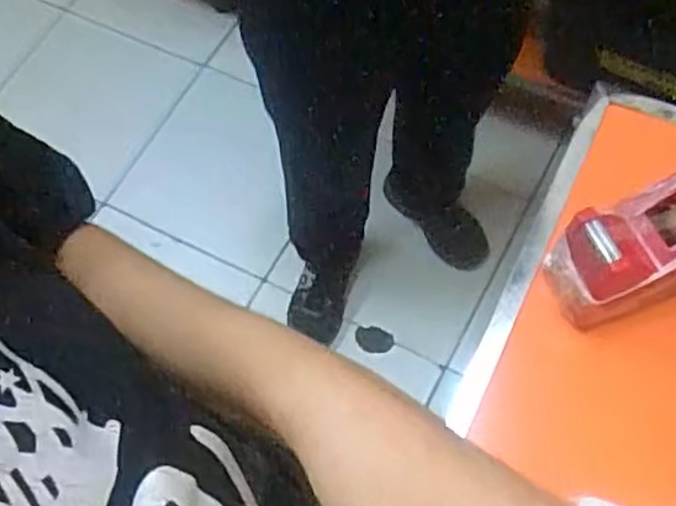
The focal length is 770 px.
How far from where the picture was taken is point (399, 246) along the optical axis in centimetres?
147.5

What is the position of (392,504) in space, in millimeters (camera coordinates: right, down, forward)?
(16, 72, 216)

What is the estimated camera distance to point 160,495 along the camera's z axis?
21.4 centimetres

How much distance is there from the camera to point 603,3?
41.56 inches

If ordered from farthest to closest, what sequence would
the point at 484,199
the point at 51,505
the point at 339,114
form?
1. the point at 484,199
2. the point at 339,114
3. the point at 51,505

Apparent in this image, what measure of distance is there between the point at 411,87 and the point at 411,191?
29.4 cm

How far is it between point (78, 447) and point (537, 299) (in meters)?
0.415

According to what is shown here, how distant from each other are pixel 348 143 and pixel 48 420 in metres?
1.062

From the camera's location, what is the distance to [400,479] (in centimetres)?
22.0

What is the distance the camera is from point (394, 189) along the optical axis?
149.3cm

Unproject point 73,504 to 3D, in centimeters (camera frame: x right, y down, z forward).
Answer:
(-6.9, 6.6, 20.3)

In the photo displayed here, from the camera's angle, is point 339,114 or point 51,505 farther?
point 339,114

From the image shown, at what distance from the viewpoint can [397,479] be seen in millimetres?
220

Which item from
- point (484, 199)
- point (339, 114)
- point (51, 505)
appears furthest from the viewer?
point (484, 199)

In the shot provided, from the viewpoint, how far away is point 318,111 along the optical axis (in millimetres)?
1200

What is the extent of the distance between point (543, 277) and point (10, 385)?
1.386 feet

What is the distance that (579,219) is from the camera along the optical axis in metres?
0.498

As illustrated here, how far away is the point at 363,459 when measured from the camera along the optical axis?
22.4 centimetres

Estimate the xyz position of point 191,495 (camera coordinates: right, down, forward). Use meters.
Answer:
(-0.043, 0.071, 0.225)

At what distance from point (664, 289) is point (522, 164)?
114.8 cm

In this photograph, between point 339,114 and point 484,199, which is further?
point 484,199

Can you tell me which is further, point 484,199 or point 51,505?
point 484,199

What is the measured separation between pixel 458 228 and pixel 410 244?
0.349 ft
